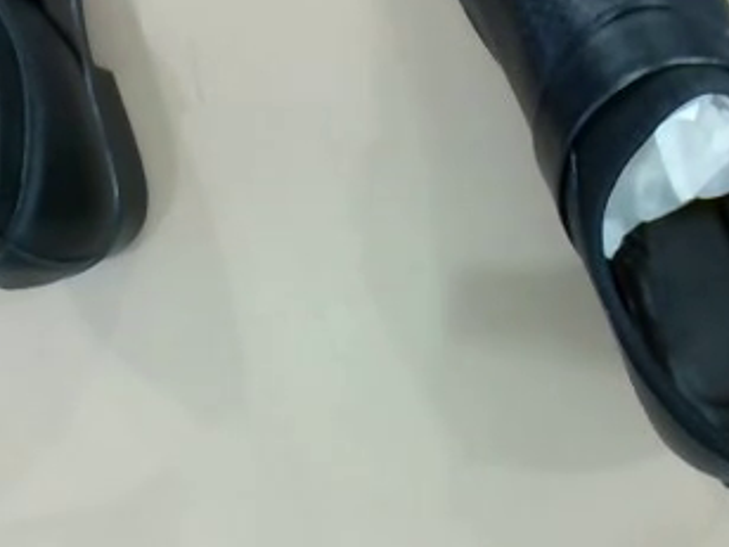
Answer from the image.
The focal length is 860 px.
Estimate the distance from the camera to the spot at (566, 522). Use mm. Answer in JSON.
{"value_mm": 329}
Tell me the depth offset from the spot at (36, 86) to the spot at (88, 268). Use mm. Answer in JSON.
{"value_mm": 47}
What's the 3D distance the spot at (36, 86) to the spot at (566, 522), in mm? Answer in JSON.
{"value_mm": 259}
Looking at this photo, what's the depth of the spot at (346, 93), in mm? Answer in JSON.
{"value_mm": 325}
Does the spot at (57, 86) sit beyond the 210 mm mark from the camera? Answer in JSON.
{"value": true}
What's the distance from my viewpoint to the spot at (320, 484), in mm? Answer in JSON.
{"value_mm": 349}
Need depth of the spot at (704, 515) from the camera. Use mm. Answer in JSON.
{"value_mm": 316}
